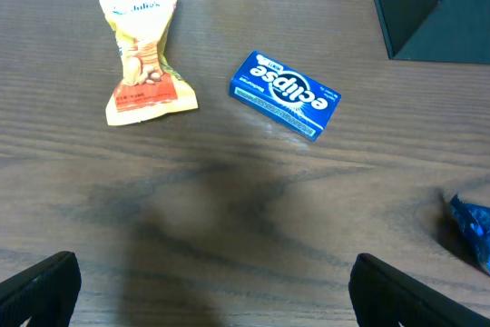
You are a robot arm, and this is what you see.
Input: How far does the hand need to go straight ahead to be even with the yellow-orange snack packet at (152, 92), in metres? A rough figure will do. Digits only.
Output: 0.14
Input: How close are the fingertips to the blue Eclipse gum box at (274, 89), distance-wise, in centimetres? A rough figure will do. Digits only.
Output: 16
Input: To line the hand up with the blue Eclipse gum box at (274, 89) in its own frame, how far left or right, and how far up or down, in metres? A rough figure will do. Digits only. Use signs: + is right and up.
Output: [0.05, 0.03]
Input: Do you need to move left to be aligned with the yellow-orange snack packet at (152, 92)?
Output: yes
